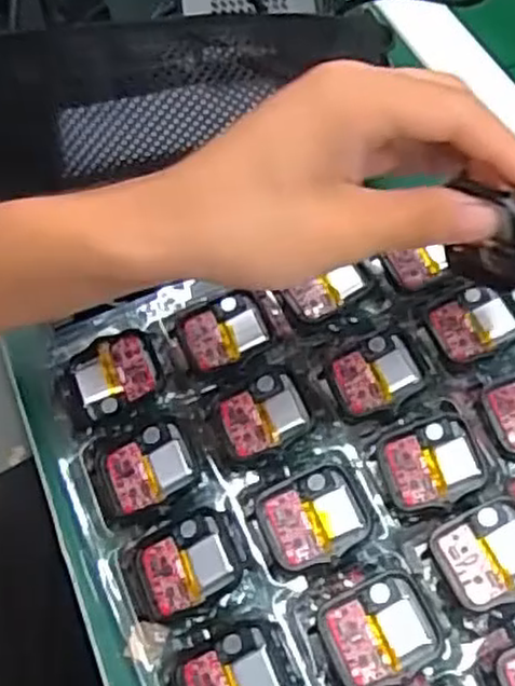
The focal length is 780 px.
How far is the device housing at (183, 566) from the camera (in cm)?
32.1
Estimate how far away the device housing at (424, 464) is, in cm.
33.7
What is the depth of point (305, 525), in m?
0.32
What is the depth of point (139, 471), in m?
0.34
